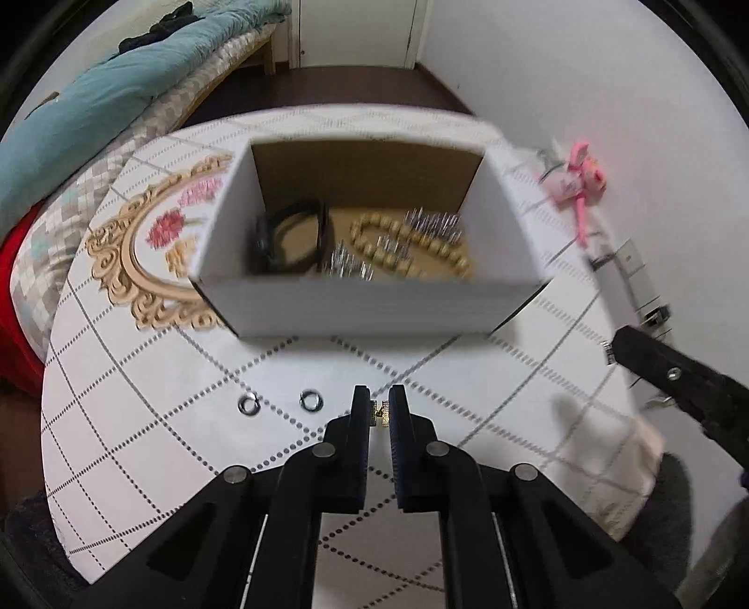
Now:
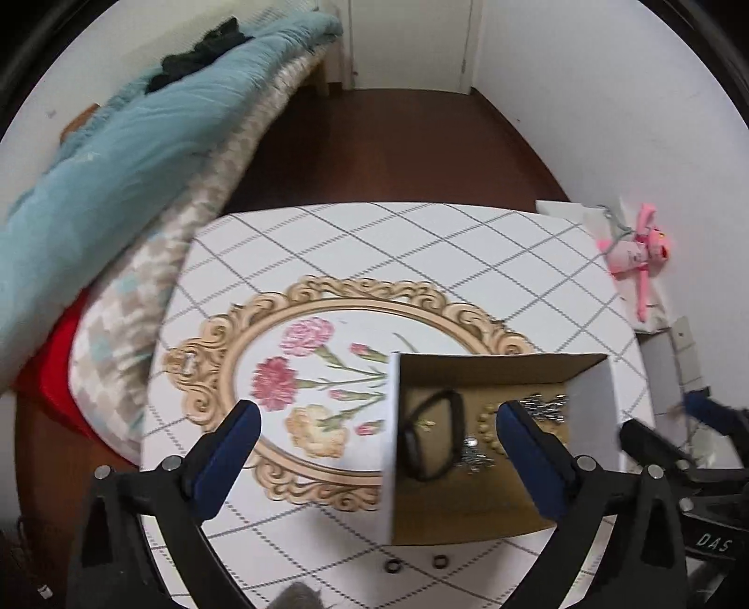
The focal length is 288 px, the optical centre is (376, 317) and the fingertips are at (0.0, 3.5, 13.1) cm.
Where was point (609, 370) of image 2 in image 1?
[492, 169]
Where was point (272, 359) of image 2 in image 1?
[169, 211]
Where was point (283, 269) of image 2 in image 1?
[194, 156]
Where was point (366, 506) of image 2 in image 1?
[221, 321]
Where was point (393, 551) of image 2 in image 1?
[250, 382]
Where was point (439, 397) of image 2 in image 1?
[306, 210]
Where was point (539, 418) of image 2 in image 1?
[427, 236]
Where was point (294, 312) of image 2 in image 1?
[195, 179]
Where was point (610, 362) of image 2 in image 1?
[492, 161]
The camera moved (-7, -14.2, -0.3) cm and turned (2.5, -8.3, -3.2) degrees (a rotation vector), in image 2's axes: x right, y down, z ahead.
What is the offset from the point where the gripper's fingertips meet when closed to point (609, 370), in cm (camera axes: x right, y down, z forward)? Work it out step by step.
In image 1: (492, 169)
Lens distortion: too large to triangulate
Depth by eye ≈ 16.8 cm
Right of the camera ≈ 18.3 cm
Down from the camera ≈ 4.2 cm
From the fingertips = (right, down, depth) − fingertips = (18.3, 4.2, 16.8) − (0.0, 3.5, 13.1) = (18.3, 0.7, 3.7) cm
If I closed now, would that point be between the fingertips? no
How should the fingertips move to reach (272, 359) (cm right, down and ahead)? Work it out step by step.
In image 1: (169, 211)
Lens distortion: too large to triangulate
Depth by eye ≈ 24.7 cm
Right of the camera ≈ -9.4 cm
Down from the camera ≈ 3.8 cm
From the fingertips = (right, down, depth) − fingertips = (-9.4, 3.8, 24.7) − (0.0, 3.5, 13.1) = (-9.4, 0.3, 11.6) cm
If I closed now, would that point be between the fingertips? no
